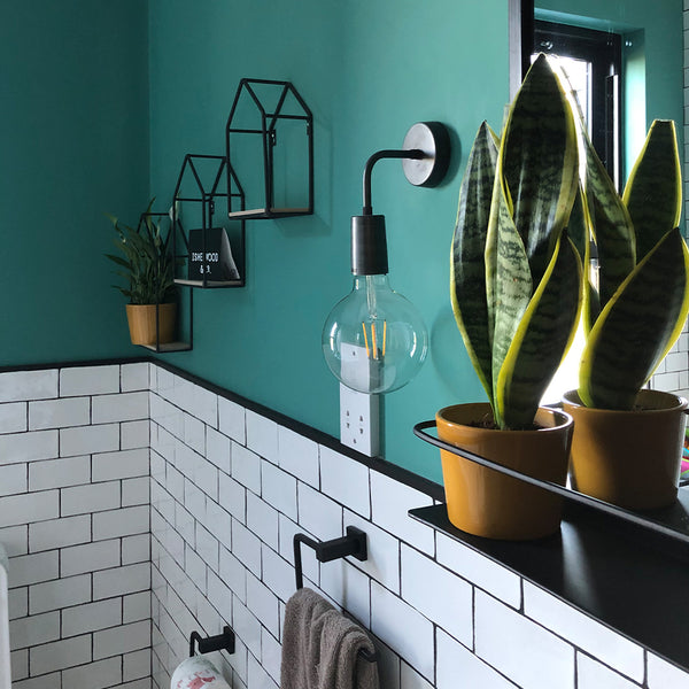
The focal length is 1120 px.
Which is at less depth: the terracotta plant pot at pixel (496, 489) or the black wall lamp?
The terracotta plant pot.
What depth does the camera see the potted snake plant at pixel (516, 314) at? I need it in cm.
95.9 centimetres.
Need the closer of the point at (681, 430) and the point at (348, 465) to the camera.
The point at (681, 430).
Find the distance between the point at (682, 97) and the point at (348, 465). I need it in cm.
69.6 centimetres.
What's the distance to the point at (360, 93) from the camera position? I need it in cm.
139.8 centimetres.
Estimate the distance between the camera and the point at (682, 97). I need it in cm.
93.6 centimetres.
